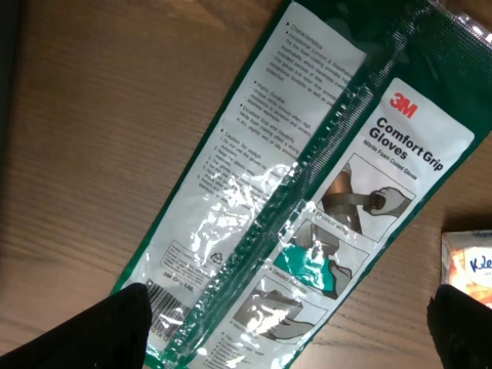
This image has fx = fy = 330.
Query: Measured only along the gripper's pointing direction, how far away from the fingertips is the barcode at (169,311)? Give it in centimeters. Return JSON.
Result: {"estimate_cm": 9.3}
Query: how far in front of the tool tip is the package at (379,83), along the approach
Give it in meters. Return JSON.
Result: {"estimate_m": 0.115}
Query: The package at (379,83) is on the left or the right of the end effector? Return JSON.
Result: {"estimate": "right"}
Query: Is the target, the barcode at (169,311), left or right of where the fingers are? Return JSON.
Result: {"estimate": "left"}
